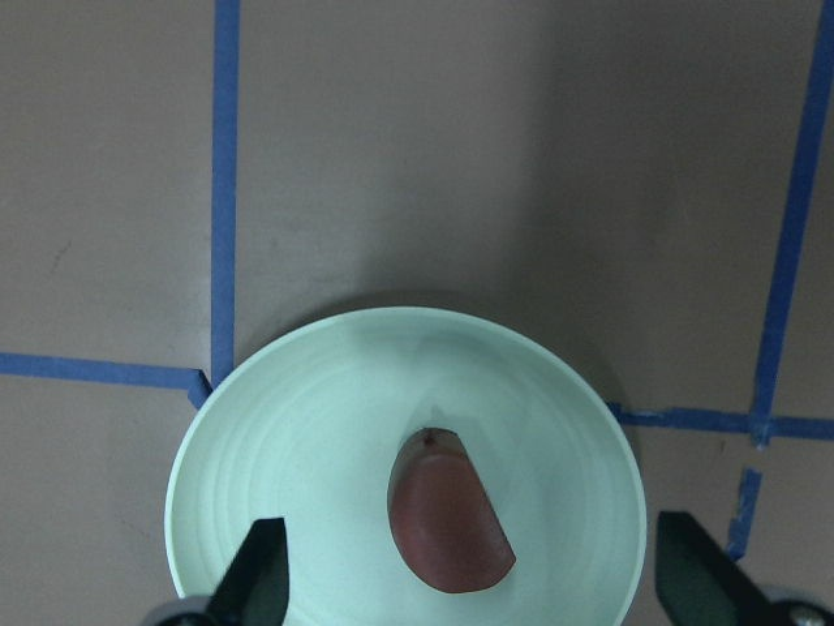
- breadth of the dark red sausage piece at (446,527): 39 millimeters.
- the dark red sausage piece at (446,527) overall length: 62 millimeters.
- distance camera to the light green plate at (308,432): 265 millimeters.
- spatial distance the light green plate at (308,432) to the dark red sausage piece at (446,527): 75 millimeters.
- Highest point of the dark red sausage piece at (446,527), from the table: 47 millimeters.
